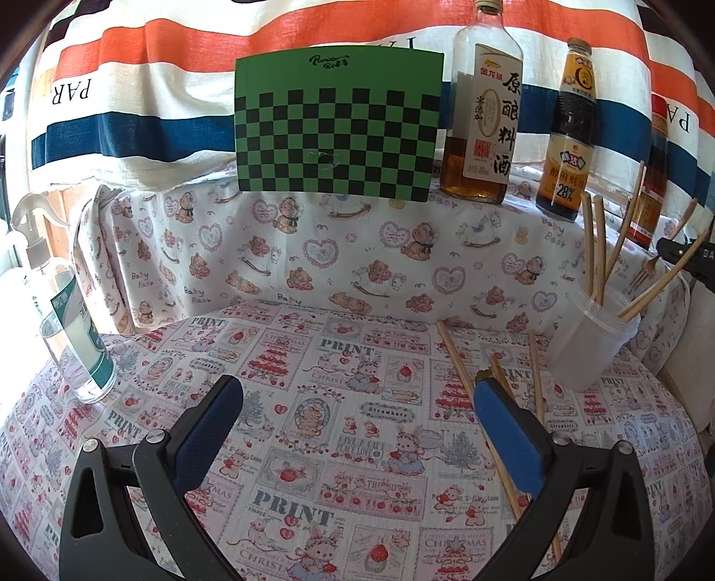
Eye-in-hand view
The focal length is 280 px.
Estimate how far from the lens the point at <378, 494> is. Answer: around 151 millimetres
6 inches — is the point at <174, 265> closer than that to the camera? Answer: no
